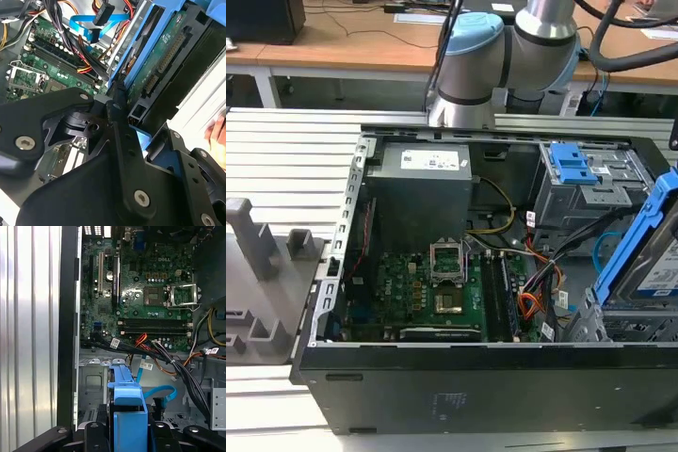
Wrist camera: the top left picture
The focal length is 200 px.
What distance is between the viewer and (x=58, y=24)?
29.7cm

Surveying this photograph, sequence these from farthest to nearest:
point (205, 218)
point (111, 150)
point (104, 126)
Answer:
point (104, 126) > point (111, 150) > point (205, 218)

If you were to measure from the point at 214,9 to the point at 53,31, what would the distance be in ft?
1.119

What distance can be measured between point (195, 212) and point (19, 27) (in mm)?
422

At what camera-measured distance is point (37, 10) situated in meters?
0.335

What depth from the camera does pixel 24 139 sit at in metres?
0.068

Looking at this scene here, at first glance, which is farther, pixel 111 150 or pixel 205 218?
pixel 111 150

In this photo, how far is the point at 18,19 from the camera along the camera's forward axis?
0.295 m

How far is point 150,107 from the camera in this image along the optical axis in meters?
0.118

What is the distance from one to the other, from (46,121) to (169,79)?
68 millimetres

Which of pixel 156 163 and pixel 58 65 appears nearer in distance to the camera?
pixel 156 163

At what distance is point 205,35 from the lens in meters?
0.093

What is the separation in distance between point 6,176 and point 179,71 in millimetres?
91

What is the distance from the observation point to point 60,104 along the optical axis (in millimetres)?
94

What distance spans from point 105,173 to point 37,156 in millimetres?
25

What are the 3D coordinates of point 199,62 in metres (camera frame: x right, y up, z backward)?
(0.045, 0.026, -0.099)

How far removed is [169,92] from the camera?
0.362ft

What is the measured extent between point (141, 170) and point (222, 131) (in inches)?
16.76

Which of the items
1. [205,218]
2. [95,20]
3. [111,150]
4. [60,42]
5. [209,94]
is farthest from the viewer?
[209,94]

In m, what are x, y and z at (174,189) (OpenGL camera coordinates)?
(0.026, -0.032, -0.081)

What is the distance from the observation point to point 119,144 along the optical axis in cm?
8.3

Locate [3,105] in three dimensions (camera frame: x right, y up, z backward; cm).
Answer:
(-4.2, 0.3, -7.7)

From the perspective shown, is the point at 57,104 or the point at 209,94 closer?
the point at 57,104
